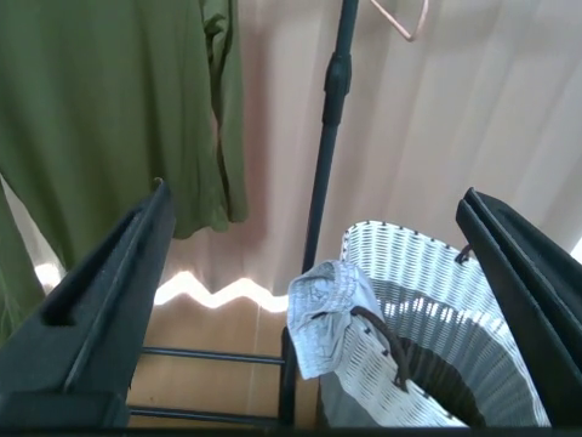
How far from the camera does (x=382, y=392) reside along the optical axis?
0.583m

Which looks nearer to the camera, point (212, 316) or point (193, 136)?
point (193, 136)

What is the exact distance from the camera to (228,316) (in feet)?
3.583

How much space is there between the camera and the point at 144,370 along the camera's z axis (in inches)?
37.42

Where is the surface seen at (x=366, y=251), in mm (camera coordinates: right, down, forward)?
(166, 73, 854)

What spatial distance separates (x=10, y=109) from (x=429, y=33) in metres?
0.686

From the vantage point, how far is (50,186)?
1.677 feet

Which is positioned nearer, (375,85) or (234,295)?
(375,85)

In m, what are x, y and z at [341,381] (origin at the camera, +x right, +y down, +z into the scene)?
(0.087, 0.277, 0.666)

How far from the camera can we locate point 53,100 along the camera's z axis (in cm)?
45.8

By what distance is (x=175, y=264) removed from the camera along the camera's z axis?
1.094m

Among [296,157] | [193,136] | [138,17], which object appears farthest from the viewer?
[296,157]

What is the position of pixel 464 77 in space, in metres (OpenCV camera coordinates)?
(0.351, -0.284, 0.788)

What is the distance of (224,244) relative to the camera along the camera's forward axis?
105.4 cm

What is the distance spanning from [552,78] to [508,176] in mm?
234

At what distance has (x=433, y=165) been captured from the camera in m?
0.913

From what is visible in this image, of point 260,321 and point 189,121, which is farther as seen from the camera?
point 260,321

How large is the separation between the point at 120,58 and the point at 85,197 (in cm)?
19.5

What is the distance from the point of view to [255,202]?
38.28 inches

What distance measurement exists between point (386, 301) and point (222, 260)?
1.492ft

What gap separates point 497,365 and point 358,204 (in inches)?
17.86

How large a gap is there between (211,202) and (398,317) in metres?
0.496

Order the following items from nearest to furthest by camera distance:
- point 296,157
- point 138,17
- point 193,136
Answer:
point 138,17 → point 193,136 → point 296,157
